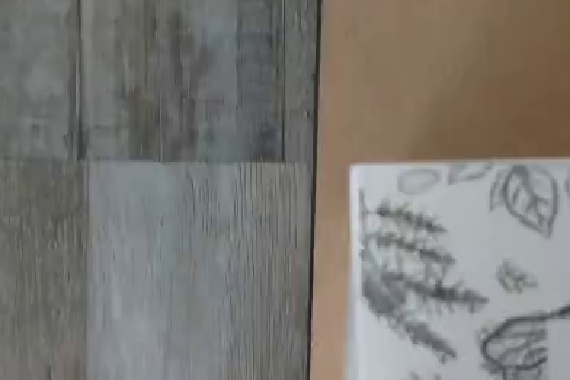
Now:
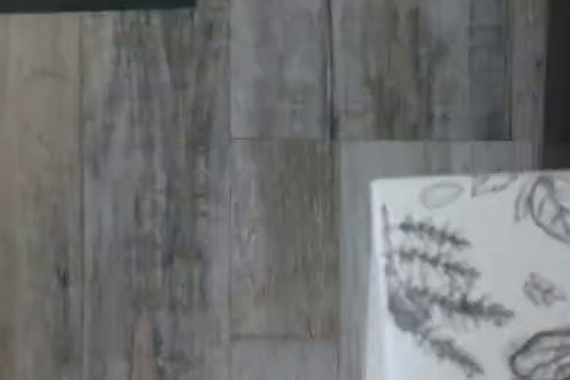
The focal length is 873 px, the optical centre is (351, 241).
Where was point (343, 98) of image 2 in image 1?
[94, 112]
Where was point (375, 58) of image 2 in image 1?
[131, 68]
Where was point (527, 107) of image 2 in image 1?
[302, 124]
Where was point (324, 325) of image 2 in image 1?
[68, 374]
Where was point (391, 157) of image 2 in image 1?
[149, 180]
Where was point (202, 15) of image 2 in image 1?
out of view
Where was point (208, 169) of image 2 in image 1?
out of view
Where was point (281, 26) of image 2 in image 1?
[23, 31]
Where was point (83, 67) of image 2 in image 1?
out of view
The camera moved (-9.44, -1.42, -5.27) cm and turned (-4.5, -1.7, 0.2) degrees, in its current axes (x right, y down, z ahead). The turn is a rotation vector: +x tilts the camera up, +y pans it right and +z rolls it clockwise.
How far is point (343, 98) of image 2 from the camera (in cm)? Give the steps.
In image 1: (94, 112)
Lens distortion: small
Without the rotation = (94, 112) rotated by (4.5, 1.7, -0.2) degrees = (118, 43)
Parallax in x = 118 - 343 = -225 px
Pixels from centre = 118 - 351 = -233 px
Depth = (focal length * move right - pixels from centre * move ahead) / parallax = (873 * (-9.44) - (-233) * (-5.27)) / (-225) = (-8241.12 - 1227.91) / (-225) = -9469.03 / (-225) = 42.1 cm
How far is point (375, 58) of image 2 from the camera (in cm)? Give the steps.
In image 1: (131, 68)
Lens distortion: small
Without the rotation = (131, 68) rotated by (4.5, 1.7, -0.2) degrees = (154, -2)
Parallax in x = 154 - 375 = -221 px
Pixels from centre = 154 - 351 = -197 px
Depth = (focal length * move right - pixels from centre * move ahead) / parallax = (873 * (-9.44) - (-197) * (-5.27)) / (-221) = (-8241.12 - 1038.19) / (-221) = -9279.31 / (-221) = 42.0 cm
